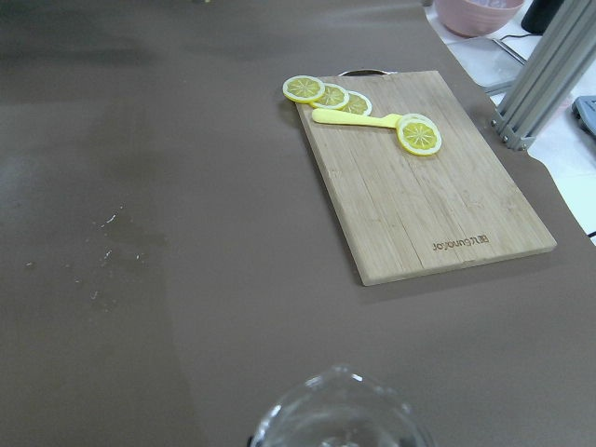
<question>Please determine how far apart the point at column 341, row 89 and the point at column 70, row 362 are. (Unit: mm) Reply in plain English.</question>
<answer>That's roughly 457 mm.</answer>
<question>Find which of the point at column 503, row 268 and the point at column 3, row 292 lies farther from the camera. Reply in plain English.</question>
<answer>The point at column 503, row 268, by depth.</answer>
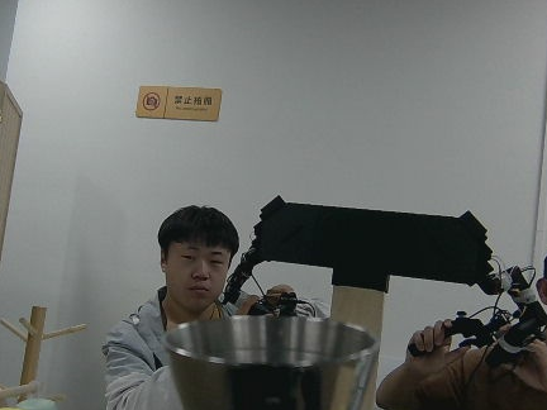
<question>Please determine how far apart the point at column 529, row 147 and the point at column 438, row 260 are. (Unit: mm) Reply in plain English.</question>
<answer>That's roughly 1471 mm.</answer>
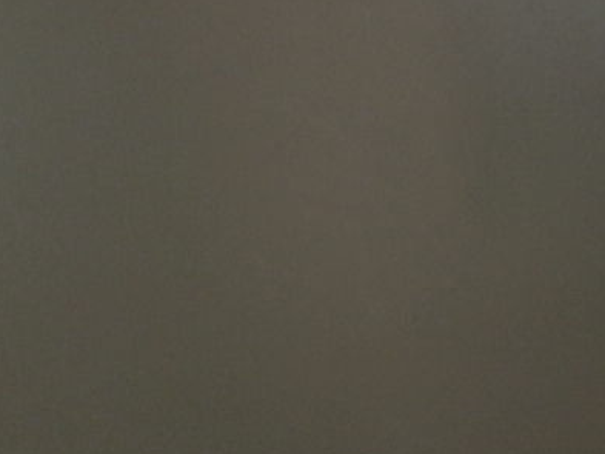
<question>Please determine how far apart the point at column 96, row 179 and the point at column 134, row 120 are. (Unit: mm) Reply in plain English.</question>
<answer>That's roughly 28 mm.</answer>
